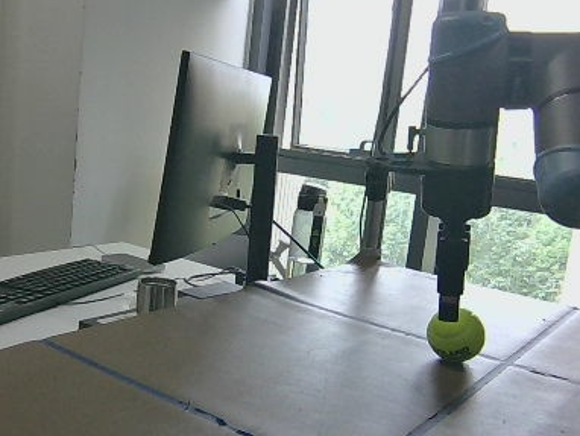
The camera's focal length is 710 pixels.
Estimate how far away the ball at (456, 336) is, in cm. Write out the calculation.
Actual size ≈ 6.4 cm
Edge pixels: (430, 343), (483, 330)
Size in pixels = √((483 - 430)² + (343 - 330)²) = 55 px
Distance from the camera = focal length × actual size / size in pixels = 710 × 6.4 / 55 = 82.6 cm
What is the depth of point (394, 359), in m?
0.844
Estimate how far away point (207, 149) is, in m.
1.155
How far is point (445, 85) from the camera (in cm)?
69.6
